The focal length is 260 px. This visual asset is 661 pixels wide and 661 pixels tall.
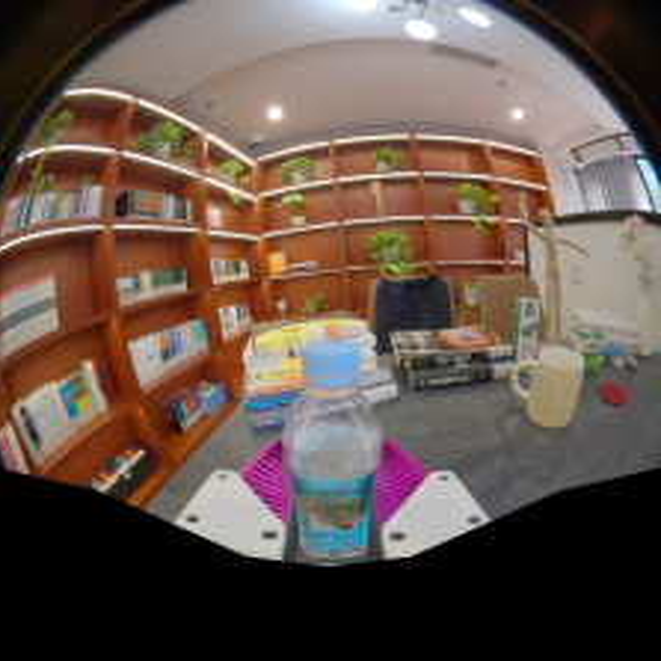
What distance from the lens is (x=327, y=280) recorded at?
8.295ft

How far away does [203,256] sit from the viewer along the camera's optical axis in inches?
64.09

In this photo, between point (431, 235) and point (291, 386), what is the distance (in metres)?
2.343

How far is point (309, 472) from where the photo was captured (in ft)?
0.347

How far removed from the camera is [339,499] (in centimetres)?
10.7

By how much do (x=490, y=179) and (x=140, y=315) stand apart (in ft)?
10.102

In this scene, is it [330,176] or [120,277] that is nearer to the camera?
[120,277]

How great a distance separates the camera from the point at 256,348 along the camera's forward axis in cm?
42.9

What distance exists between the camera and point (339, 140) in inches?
76.83

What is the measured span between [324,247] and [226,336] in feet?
4.108

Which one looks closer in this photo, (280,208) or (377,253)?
(377,253)

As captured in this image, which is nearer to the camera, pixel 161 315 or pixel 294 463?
pixel 294 463

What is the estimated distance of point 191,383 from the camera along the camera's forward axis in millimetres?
1730

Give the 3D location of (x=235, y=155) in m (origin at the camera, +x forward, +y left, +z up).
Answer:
(1.929, 0.907, 1.673)

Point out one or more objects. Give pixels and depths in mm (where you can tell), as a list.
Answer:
- cream mug [552,383]
- clear water bottle [333,454]
- grey table [472,440]: 258 mm

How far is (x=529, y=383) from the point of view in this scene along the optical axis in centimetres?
34.3

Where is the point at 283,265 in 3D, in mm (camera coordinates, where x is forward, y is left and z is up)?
(2489, 471, 647)

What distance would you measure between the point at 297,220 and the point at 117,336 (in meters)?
1.915
